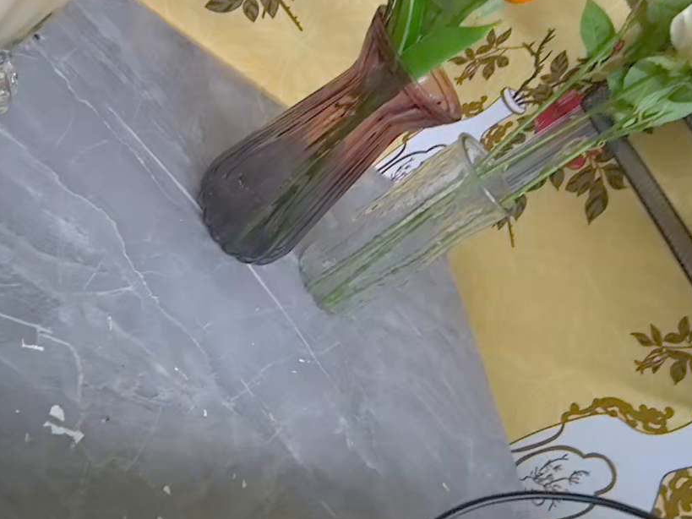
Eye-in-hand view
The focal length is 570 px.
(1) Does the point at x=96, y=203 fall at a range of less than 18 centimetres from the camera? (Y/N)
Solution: N
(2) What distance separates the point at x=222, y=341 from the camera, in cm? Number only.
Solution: 43.8
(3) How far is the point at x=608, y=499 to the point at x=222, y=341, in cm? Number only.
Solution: 55.8
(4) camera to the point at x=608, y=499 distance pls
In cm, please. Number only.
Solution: 74.7
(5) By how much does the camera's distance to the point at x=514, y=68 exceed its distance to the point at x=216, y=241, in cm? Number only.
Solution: 32.4
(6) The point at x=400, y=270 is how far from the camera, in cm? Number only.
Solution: 54.3
